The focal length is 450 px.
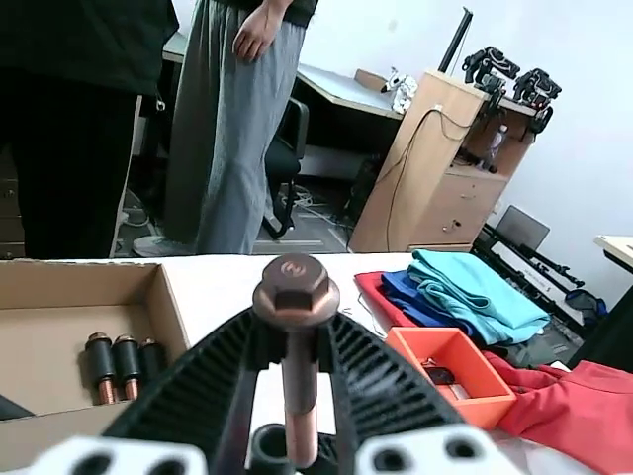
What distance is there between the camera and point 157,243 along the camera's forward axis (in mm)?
1564

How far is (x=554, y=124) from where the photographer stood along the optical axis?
2321 mm

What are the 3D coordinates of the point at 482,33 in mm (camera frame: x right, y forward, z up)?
(964, 2609, 1182)

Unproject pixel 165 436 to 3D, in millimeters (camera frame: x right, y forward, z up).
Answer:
(-27, 81, -36)

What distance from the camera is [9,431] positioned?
265mm

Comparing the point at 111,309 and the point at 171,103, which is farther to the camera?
the point at 171,103

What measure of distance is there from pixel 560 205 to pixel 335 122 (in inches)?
48.25

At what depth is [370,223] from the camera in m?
2.00

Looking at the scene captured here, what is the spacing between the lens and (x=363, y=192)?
219.1cm

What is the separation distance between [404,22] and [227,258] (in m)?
2.19

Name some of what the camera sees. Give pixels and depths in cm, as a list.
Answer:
- copper bolt (293, 298): 11.2 cm

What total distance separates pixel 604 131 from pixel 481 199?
792mm

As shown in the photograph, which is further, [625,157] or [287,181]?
[625,157]

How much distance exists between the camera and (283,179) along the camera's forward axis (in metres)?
1.75

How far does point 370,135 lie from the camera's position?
2.39 metres

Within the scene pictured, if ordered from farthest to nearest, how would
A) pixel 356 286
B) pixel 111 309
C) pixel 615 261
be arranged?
pixel 615 261 → pixel 356 286 → pixel 111 309

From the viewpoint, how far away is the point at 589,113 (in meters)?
2.20

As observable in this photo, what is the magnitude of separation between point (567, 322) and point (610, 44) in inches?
52.72
